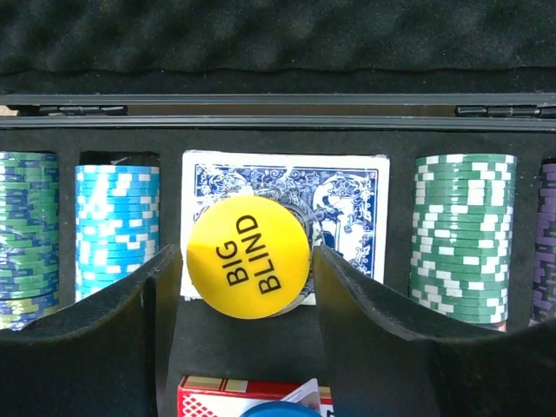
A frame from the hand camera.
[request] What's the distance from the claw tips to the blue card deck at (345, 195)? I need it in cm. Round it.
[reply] About 5 cm.
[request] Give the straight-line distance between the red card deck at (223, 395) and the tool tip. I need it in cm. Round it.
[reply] About 7 cm.
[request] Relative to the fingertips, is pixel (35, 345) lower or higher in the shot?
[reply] Lower.
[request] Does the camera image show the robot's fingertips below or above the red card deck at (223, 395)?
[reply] Above.
